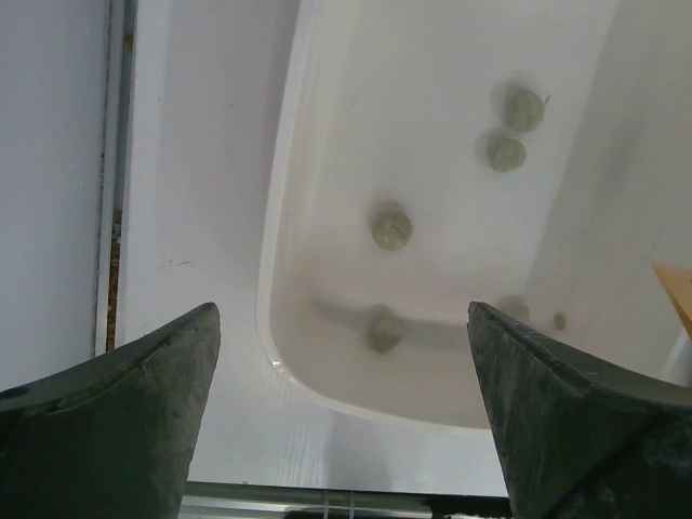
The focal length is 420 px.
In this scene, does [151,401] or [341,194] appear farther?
[341,194]

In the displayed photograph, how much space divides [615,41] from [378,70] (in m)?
0.20

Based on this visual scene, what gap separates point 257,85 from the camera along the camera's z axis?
32.9 cm

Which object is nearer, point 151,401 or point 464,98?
point 151,401

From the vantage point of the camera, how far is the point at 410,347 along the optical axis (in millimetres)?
385

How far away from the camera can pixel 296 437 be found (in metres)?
0.41

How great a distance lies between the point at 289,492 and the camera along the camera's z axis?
0.42 m

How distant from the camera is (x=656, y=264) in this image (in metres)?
0.35

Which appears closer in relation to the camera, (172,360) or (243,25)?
(172,360)

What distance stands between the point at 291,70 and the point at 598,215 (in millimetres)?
303

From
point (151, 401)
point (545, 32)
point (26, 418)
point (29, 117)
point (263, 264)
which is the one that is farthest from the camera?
point (545, 32)

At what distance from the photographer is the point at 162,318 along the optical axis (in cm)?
36.8

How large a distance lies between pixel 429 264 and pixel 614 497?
0.31 meters

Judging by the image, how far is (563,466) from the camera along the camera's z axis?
83 mm

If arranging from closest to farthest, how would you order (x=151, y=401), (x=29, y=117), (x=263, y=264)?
(x=151, y=401), (x=263, y=264), (x=29, y=117)

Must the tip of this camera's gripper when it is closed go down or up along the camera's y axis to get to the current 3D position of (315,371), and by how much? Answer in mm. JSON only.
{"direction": "down", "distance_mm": 62}

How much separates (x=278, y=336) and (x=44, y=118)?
0.793 feet

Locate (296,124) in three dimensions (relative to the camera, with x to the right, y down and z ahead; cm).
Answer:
(-3.2, -8.3, 25.7)

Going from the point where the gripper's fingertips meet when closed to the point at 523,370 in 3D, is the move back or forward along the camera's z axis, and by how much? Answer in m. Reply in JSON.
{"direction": "back", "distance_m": 0.048}

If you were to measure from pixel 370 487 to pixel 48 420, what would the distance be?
16.83 inches

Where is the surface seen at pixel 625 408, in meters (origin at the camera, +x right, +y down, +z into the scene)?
(0.042, 0.023, 0.063)

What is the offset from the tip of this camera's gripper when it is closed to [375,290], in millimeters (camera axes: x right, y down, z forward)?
(26, 8, 228)

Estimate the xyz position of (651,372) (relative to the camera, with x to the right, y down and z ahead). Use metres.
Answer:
(0.256, 0.095, 0.352)

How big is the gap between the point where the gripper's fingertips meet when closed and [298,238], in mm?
214

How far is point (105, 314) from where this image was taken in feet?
1.21

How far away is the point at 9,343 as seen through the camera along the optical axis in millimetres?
317

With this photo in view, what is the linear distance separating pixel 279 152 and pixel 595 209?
29.4 centimetres
